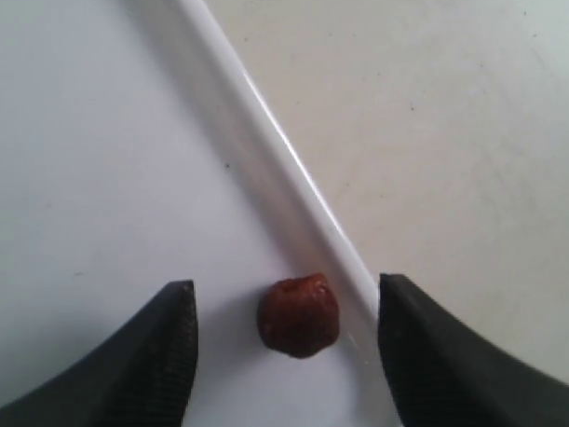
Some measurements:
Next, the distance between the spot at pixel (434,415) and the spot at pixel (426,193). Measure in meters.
0.084 meters
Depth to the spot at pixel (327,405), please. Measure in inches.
6.0 inches
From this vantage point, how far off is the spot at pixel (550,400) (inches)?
2.6 inches
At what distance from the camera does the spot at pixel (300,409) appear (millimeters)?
150 millimeters
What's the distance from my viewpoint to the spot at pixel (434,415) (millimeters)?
86 millimeters
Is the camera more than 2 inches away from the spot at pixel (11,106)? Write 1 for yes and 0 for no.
1
